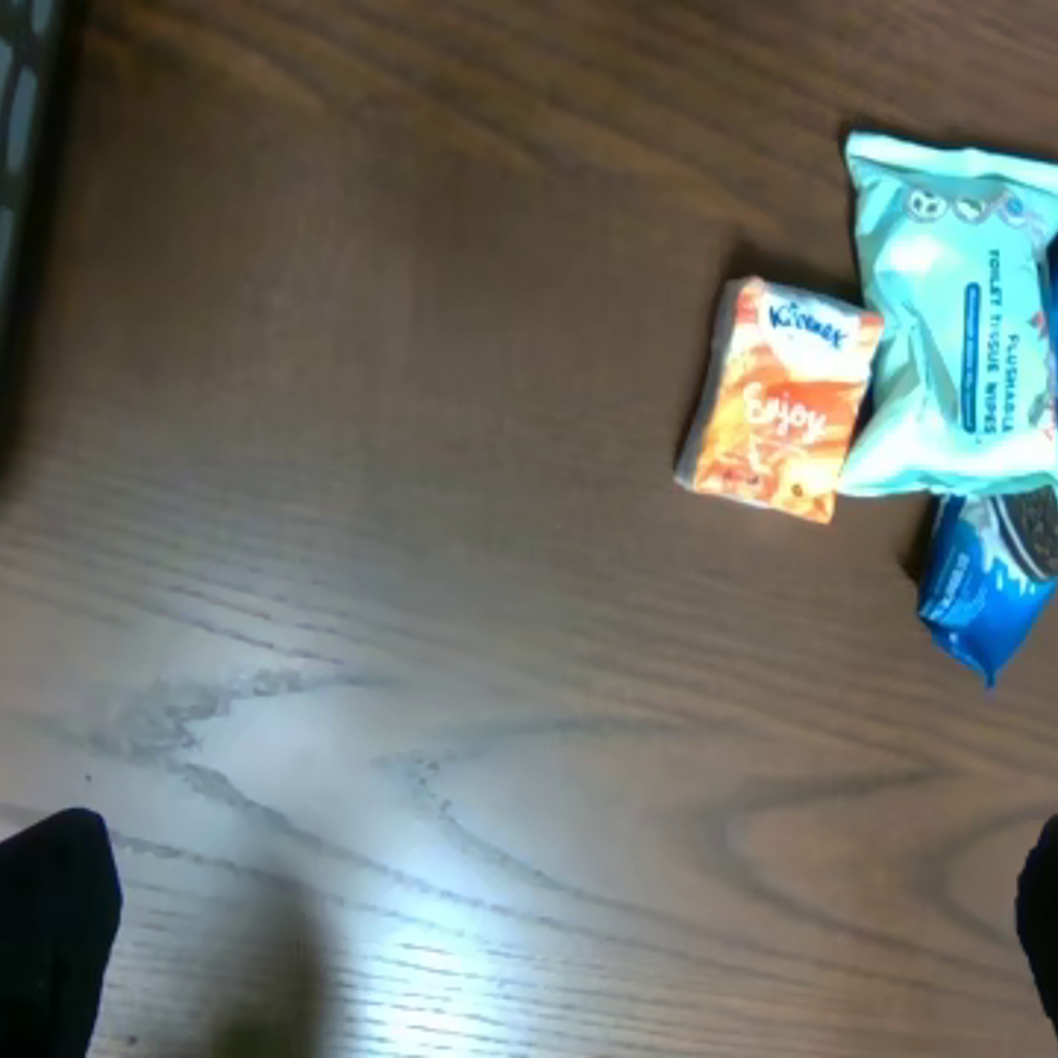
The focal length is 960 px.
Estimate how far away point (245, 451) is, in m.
0.318
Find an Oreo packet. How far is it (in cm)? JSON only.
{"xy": [1009, 539], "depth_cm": 33.3}
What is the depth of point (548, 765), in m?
0.348
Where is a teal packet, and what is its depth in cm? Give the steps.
Location: (962, 210)
Edge pixels: (960, 495), (970, 151)
Size in the image = √((970 - 960)² + (495 - 151)²) = 344 px
Actual size ≈ 11.7 cm
Depth = focal length × actual size / size in the image = 960 × 11.7 / 344 = 32.7 cm
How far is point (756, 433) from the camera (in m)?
0.312
